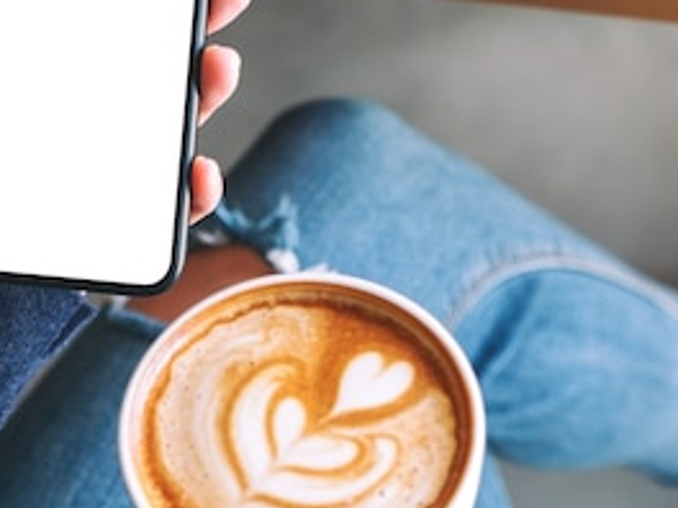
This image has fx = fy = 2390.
Camera distance of the black smartphone at (73, 16)?
(A) 726 millimetres (B) 284 millimetres (C) 1161 millimetres (D) 455 millimetres
Answer: (A) 726 millimetres
Checking: how far is the coffee cup at (304, 447) from my camera right now?
(A) 443 millimetres (B) 1102 millimetres (C) 699 millimetres (D) 1738 millimetres
Answer: (C) 699 millimetres
Q: distance between the black smartphone at (73, 16) and the coffee cup at (304, 447)?
(A) 149 millimetres (B) 303 millimetres
Answer: (A) 149 millimetres
